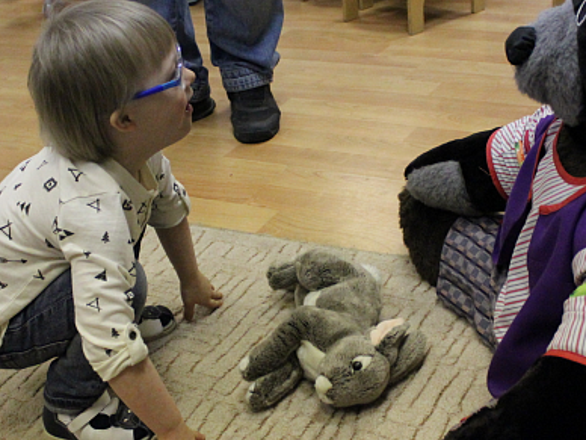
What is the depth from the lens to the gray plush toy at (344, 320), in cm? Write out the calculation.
Edges: (241, 361), (423, 360)
Actual span across the line of sight ≈ 23.9 cm
Span in pixels = √((423 - 241)² + (361 - 360)²) = 182 px
Focal length ≈ 810 px
Depth = focal length · actual span / span in pixels = 810 · 23.9 / 182 = 106.4 cm
